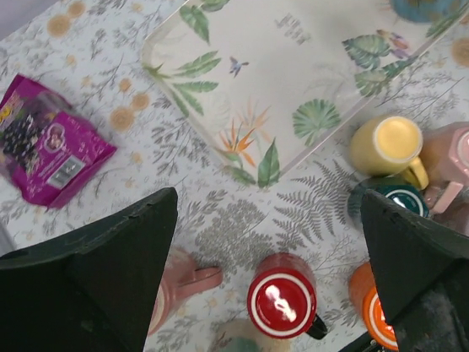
To be placed on the leaf-print tray at [285, 44], does the yellow mug at [385, 148] have to go down or up in the frame? Answer: up
The red mug at [282, 296] doesn't move. Which way, right or left, does the yellow mug at [385, 148] need to travel in the image to reach it? Answer: left
Relative to the gripper, is the leaf-print tray at [285, 44] on the right or the left in this photo? Answer: right
For reaching the yellow mug at [385, 148], does the red mug at [282, 296] go up or down in the picture? Answer: up
